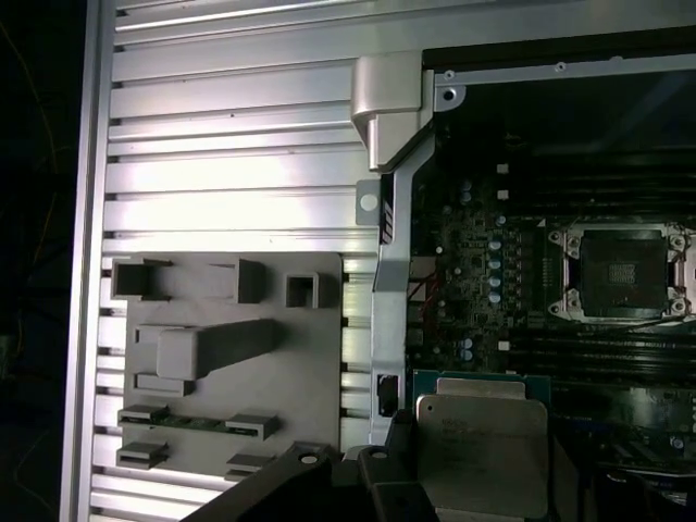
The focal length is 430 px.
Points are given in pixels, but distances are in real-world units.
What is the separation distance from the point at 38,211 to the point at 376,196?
1.501 meters

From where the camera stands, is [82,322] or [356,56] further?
[82,322]

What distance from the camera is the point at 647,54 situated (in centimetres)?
18.5

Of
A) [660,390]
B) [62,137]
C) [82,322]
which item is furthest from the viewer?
[62,137]

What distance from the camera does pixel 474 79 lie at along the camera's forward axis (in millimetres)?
200

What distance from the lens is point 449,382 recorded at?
0.422 ft

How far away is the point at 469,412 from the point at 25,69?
1.806 m

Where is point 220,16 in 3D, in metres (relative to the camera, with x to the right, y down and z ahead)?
(-0.124, -0.250, 0.422)

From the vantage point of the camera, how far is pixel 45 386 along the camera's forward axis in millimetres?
1296

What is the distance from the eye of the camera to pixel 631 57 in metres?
0.186

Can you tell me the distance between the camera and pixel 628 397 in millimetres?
309

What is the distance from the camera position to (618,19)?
13.54 inches

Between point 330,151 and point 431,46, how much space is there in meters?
0.127

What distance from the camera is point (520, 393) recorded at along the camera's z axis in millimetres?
123

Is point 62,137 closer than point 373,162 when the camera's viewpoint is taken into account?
No

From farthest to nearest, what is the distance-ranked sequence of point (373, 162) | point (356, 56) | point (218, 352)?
point (356, 56) > point (218, 352) > point (373, 162)

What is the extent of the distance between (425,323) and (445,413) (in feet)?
0.709

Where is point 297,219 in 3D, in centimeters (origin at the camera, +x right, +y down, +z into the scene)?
(-4.4, -4.6, 39.2)

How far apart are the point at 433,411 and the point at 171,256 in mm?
356

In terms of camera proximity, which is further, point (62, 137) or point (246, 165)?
point (62, 137)

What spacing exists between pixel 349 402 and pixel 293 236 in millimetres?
155

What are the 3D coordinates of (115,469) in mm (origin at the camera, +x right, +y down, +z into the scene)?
(-228, 198, 422)

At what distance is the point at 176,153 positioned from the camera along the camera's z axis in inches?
16.76
